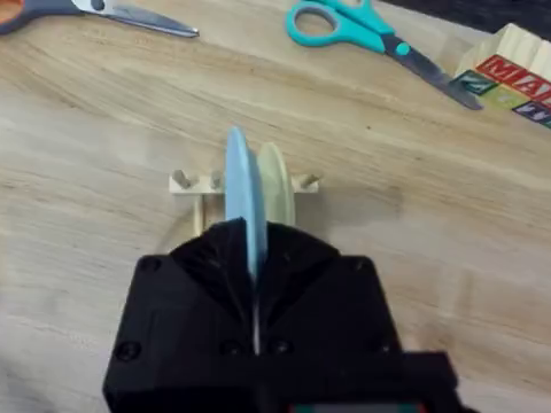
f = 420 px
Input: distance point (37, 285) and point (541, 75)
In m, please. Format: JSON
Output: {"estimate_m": 0.444}
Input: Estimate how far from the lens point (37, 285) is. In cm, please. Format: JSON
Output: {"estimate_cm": 33.8}
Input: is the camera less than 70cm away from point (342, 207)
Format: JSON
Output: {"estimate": true}
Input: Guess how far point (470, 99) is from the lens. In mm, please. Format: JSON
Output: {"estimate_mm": 397}
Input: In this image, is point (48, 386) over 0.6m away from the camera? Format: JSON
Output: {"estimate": false}
